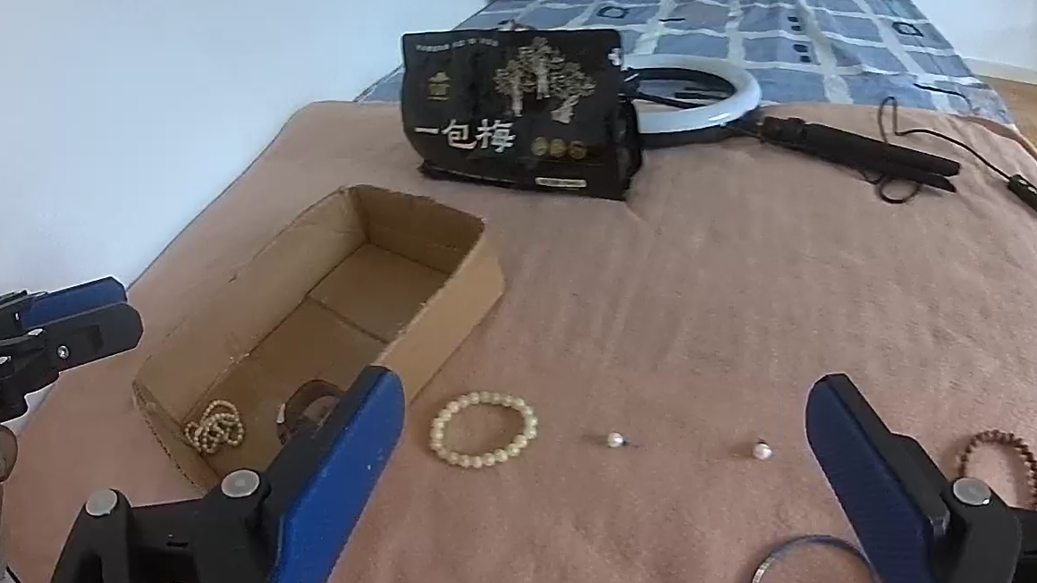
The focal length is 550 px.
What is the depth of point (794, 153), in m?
0.532
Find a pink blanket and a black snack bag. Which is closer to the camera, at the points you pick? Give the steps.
Pink blanket: at (682, 316), depth ≈ 37.3 cm
Black snack bag: at (508, 107), depth ≈ 49.9 cm
Depths: 37.3 < 49.9
Closer to the camera: pink blanket
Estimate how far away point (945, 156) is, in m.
0.495
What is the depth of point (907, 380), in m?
0.300
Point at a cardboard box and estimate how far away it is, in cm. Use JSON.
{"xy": [374, 276], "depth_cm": 42.8}
